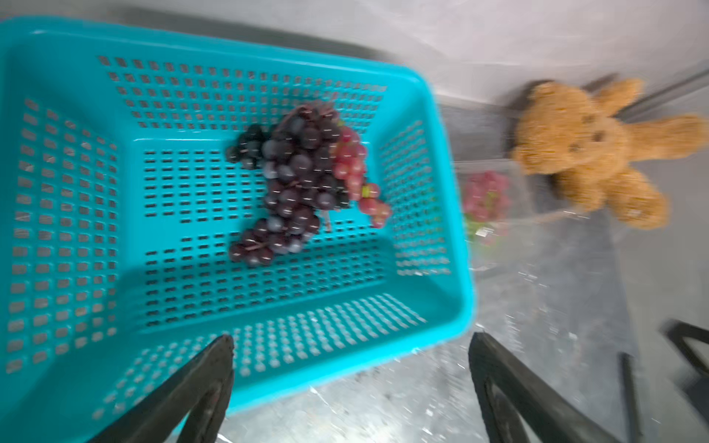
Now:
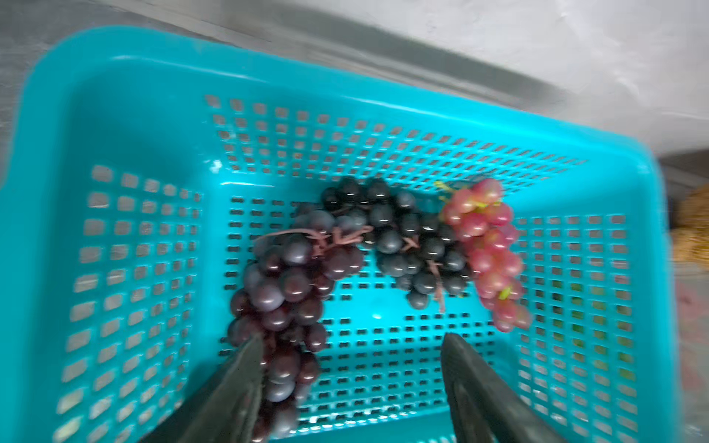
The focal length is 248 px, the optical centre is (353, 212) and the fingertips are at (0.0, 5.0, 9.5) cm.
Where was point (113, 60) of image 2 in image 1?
[28, 34]
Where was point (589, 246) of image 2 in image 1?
[412, 149]
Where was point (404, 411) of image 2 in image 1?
[308, 294]
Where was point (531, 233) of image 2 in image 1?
[388, 153]
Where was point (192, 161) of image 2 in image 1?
[106, 119]
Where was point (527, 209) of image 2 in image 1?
[382, 137]
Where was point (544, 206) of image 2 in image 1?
[388, 132]
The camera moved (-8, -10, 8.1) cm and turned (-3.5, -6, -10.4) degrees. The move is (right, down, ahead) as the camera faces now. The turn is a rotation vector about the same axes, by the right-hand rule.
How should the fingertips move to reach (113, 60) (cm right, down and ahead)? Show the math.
In image 1: (28, 34)
Lens distortion: small, but non-square pixels can throw off triangulation
Depth by eye ≈ 9.2 cm
Right of the camera ≈ -8.9 cm
Down from the camera ≈ -5.3 cm
From the fingertips = (right, down, depth) - fingertips = (-8.9, -5.3, 9.2) - (0.0, 5.0, 9.5) = (-8.9, -10.3, -0.3) cm
Is that point where the fingertips would close? no
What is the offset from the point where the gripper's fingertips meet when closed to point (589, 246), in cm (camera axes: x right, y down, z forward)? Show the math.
In image 1: (412, 149)
Lens distortion: small
With the camera's turn undone = (412, 149) rotated by (3.5, 6, 10.4) degrees = (454, 145)
Parallax in x = 454 - 589 = -135 px
Pixels from centre = 454 - 353 = 101 px
Depth = (focal length · move right - pixels from centre · move ahead) / parallax = (248 · (-8) - 101 · 8.1) / (-135) = (-1984 - 818.1) / (-135) = -2802.1 / (-135) = 20.8 cm
Right of the camera = (x - centre x) · depth / focal length = (589 - 353) · 20.8 / 248 = 19.8 cm
Down from the camera = (y - centre y) · depth / focal length = (246 - 212) · 20.8 / 248 = 2.9 cm
From the fingertips = (right, down, depth) - fingertips = (19.8, 2.9, 20.8) - (0.0, 5.0, 9.5) = (19.8, -2.1, 11.3) cm
Is that point where the fingertips would close? no
